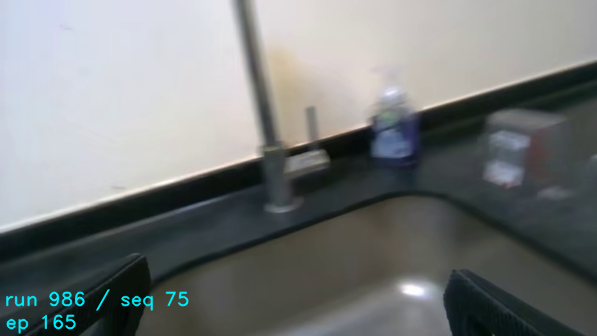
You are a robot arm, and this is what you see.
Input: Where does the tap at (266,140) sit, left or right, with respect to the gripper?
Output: left
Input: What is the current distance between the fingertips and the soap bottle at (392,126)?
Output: ~42.5cm
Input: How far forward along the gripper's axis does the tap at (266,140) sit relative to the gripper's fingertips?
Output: ~30.5cm
